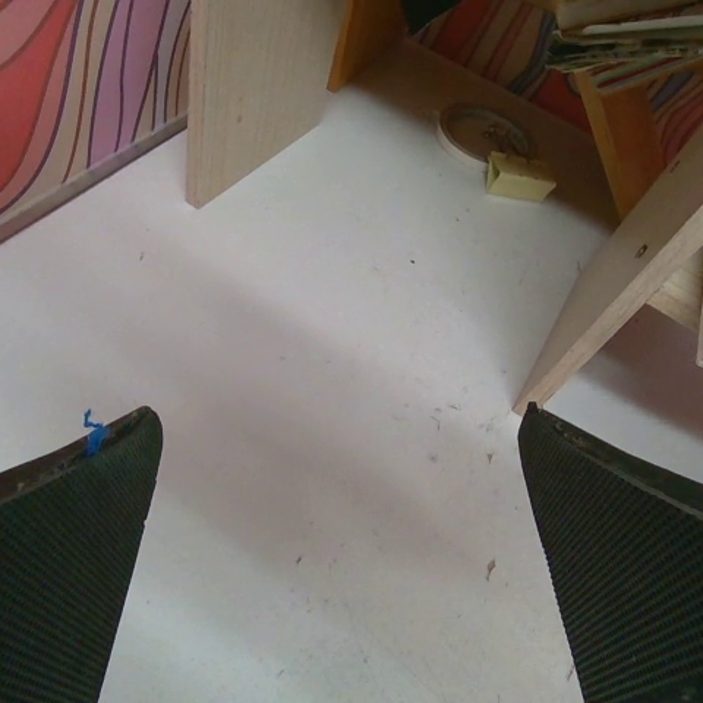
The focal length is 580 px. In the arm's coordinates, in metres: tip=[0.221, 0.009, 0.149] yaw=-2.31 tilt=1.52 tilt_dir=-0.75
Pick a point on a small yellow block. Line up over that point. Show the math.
Small yellow block: at (523, 179)
Spot straight below the gripper: (265, 575)
Gap right in the picture ≈ 0.178 m
Gap up in the picture ≈ 0.312 m
Picture right, in the arm's axes = (cos(yaw), sin(yaw)) = (cos(-2.31), sin(-2.31)) = (-0.674, -0.739)
Picture up, in the arm's axes = (-sin(yaw), cos(yaw)) = (0.739, -0.674)
Move = gap right × picture right + gap up × picture up = 0.178 × (-0.674, -0.739) + 0.312 × (0.739, -0.674) = (0.111, -0.342) m
Goal = tip + move = (0.221, 0.009) + (0.111, -0.342) = (0.332, -0.333) m
Distance to move = √(0.111² + (-0.342)²) = 0.360 m
Lined up already (within 0.02 m)? 0.360 ≥ 0.02, so no
